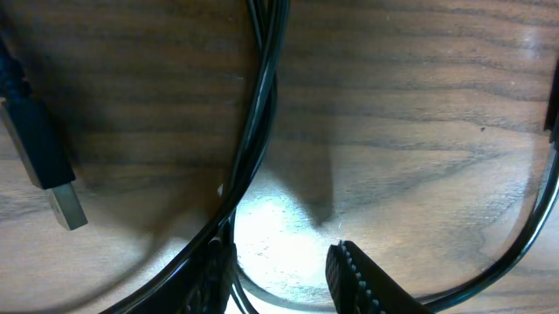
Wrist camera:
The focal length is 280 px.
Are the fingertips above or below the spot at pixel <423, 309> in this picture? above
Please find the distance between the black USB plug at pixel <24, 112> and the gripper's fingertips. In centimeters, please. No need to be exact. 8cm
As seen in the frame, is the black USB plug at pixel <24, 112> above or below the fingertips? above
